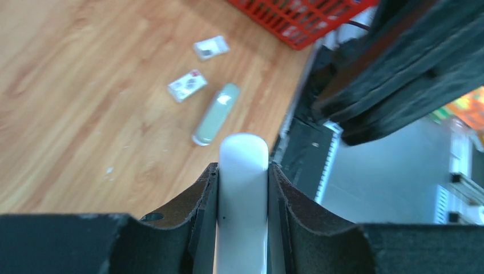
Operator: Nearer to camera: the small white printed box seen at (190,83), or the white bar seen at (244,149)? Tell me briefly.
Robot: The white bar is in front.
Operator: Using depth, how far is the small white printed box seen at (190,83) from the white bar seen at (244,149)? Tell me briefly.
Robot: 29.9 centimeters or so.
Operator: Can you tell whether the small white printed box seen at (190,83) is broader than 7.9 centimeters?
Robot: No
Operator: how long is the thing, the small white printed box seen at (190,83)
Tell me briefly.
Robot: Somewhere around 5.7 centimeters.
